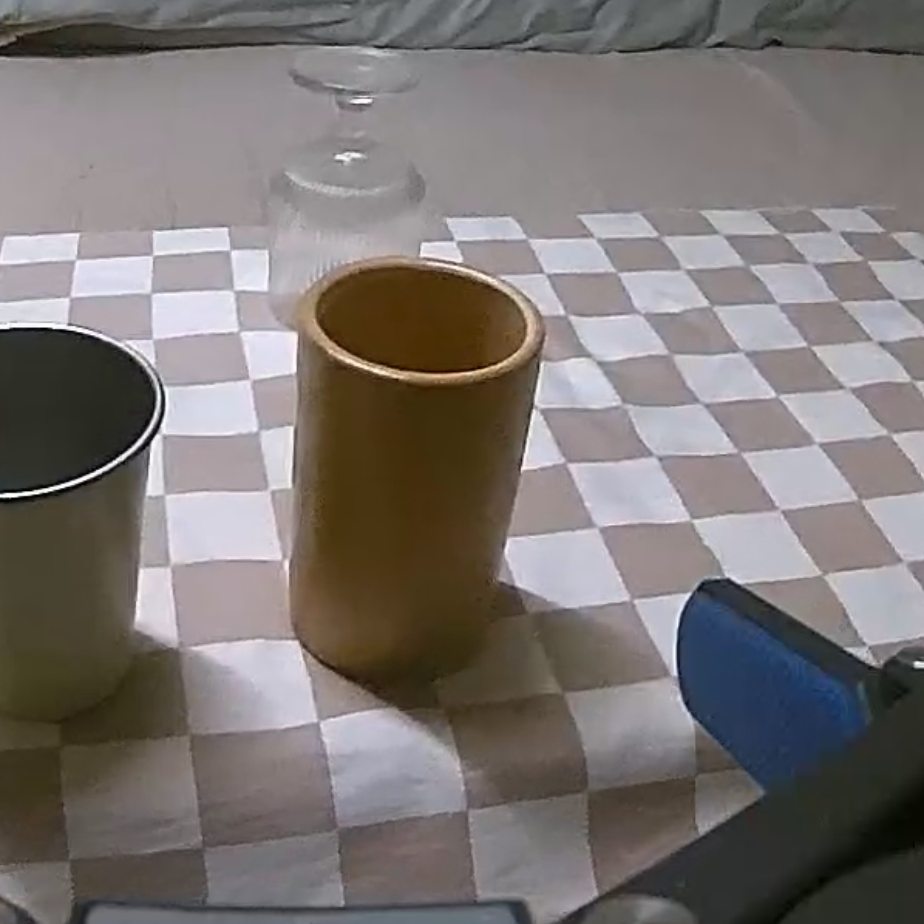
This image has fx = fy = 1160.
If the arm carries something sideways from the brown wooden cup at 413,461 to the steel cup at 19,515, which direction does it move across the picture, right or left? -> left
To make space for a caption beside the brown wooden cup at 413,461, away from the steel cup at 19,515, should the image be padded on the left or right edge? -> right
